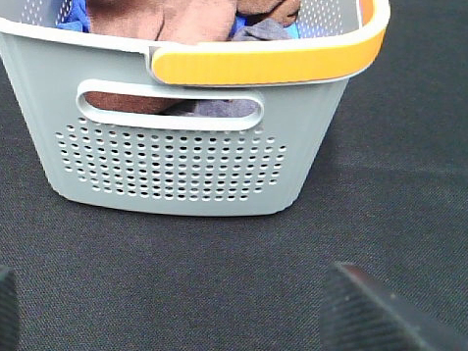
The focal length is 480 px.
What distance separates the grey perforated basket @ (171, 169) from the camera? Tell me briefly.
Looks like 37.0 cm.
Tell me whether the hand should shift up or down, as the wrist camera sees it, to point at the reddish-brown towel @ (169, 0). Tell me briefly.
Up, in the image.
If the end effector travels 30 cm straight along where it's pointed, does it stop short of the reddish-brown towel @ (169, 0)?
yes
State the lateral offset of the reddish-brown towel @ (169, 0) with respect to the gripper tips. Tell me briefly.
Close to 0.6 cm right.
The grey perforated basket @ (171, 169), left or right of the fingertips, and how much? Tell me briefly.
0.5 cm right to line up with the grey perforated basket @ (171, 169).
